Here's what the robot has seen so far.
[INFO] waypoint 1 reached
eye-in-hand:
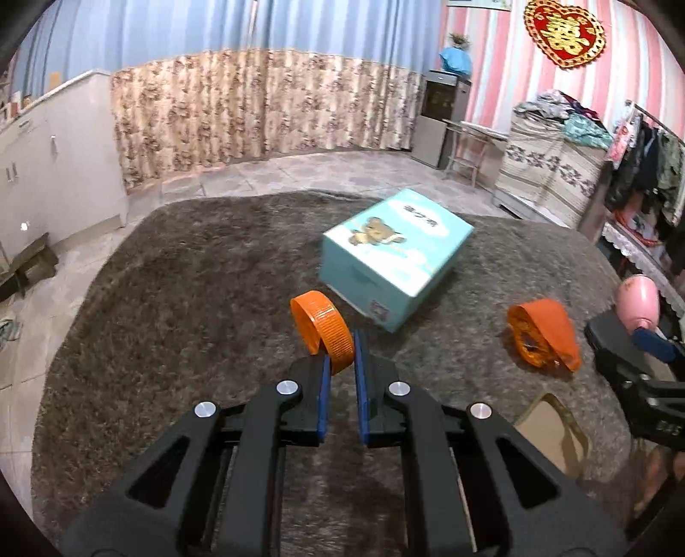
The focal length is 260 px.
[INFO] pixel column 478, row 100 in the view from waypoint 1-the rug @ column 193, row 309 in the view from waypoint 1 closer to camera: the rug @ column 193, row 309 in the view from waypoint 1
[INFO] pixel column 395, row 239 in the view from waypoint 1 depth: 17 cm
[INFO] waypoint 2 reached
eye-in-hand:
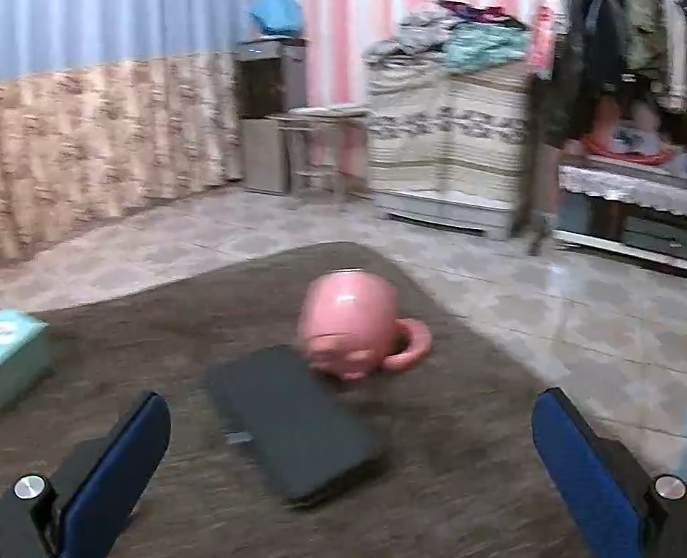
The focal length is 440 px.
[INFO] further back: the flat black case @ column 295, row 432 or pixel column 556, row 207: pixel column 556, row 207
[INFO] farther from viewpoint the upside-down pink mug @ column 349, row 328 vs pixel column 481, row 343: pixel column 481, row 343
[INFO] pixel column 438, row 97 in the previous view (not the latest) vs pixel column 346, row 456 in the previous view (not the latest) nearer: pixel column 346, row 456 in the previous view (not the latest)
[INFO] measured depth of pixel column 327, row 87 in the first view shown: 185 cm
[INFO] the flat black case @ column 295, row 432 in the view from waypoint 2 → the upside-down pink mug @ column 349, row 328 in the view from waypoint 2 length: 9 cm
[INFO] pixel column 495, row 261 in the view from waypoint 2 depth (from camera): 180 cm
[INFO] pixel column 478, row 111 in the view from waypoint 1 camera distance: 202 cm
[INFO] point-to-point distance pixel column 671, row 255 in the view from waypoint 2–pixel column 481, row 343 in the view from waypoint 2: 182 cm
